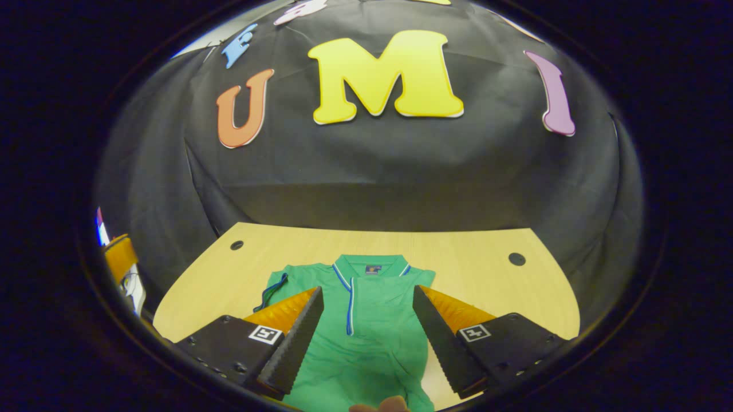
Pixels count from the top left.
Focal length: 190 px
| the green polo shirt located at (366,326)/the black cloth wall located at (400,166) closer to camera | The green polo shirt. |
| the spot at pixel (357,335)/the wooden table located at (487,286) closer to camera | The spot at pixel (357,335). |
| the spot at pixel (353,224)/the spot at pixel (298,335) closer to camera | The spot at pixel (298,335). |
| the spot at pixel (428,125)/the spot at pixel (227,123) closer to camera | The spot at pixel (428,125). |
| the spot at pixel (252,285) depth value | 35.8 cm. |
